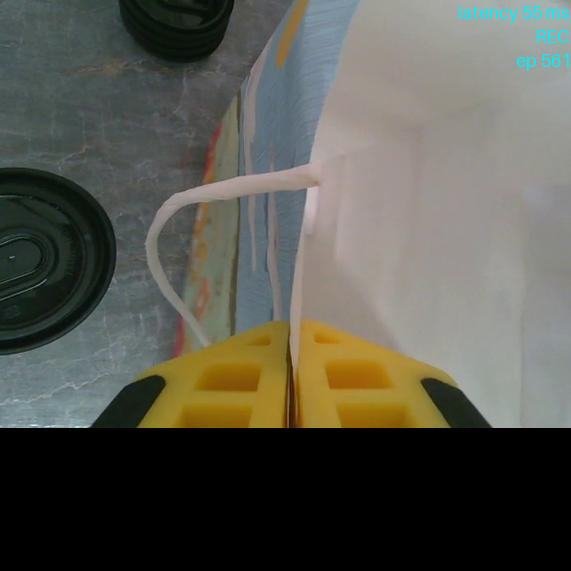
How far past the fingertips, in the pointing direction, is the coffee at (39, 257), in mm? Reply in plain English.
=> Roughly 76 mm ahead of the tips.
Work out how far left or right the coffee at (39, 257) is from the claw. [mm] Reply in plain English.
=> From here, 120 mm to the left.
